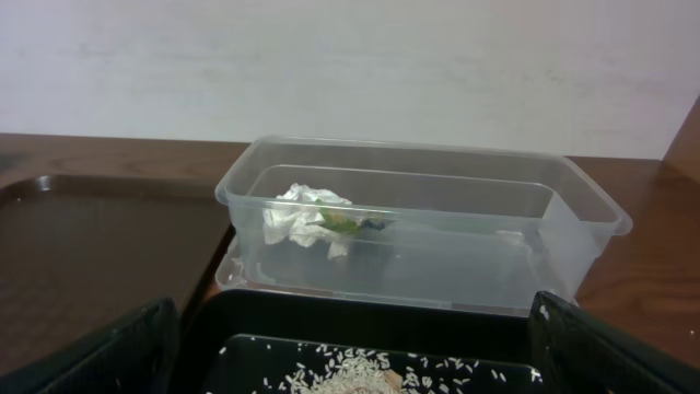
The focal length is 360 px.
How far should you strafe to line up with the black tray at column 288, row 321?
4.6 cm to the left
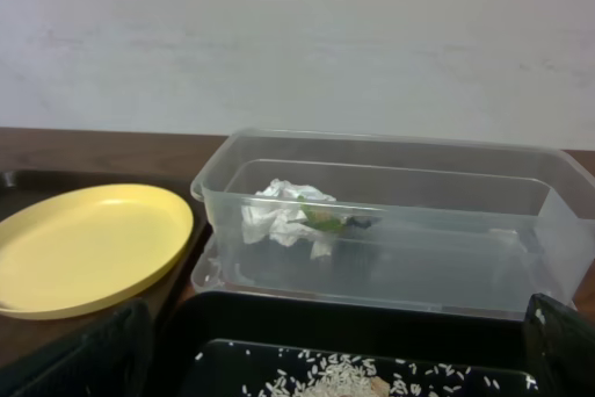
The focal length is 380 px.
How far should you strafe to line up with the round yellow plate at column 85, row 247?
23.8 cm to the left
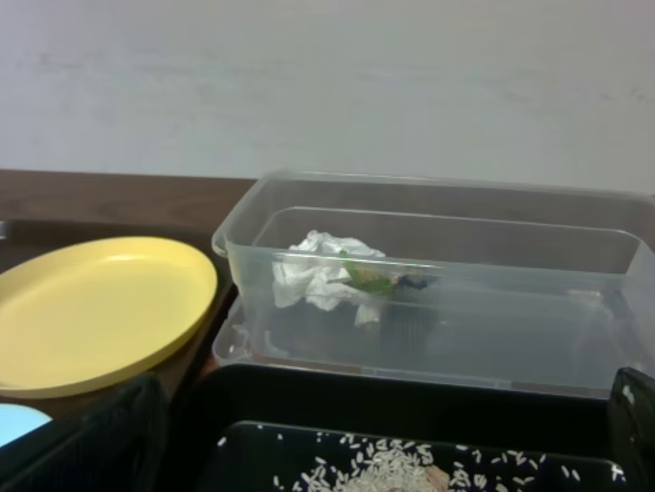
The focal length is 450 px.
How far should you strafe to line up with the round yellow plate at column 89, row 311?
23.7 cm to the left
